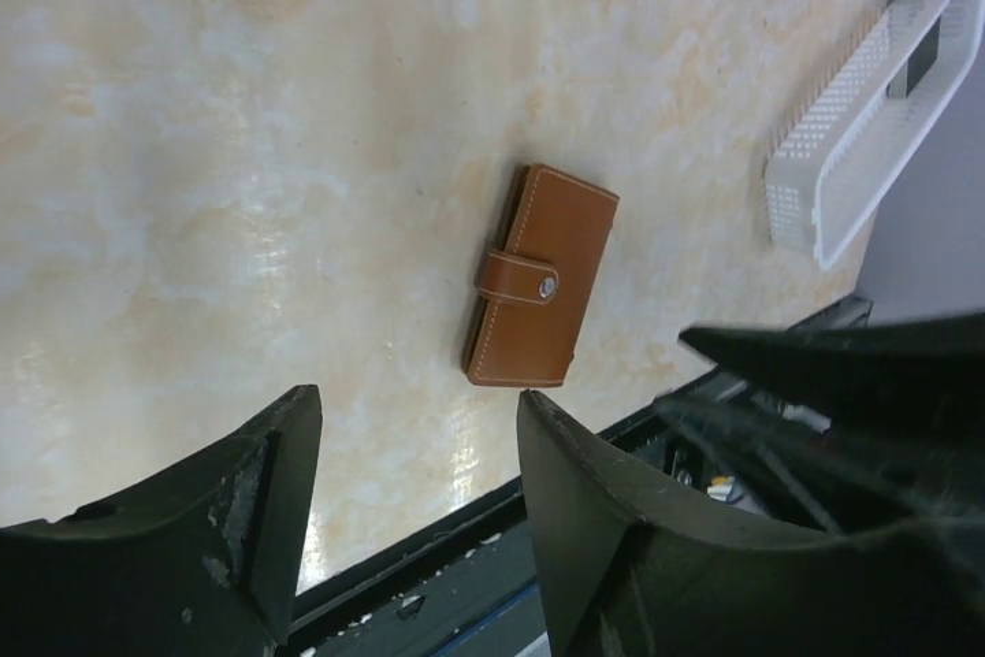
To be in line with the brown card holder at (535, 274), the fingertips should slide 5.5 centimeters to the right.
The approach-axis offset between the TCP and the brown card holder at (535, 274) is 11.3 centimeters.
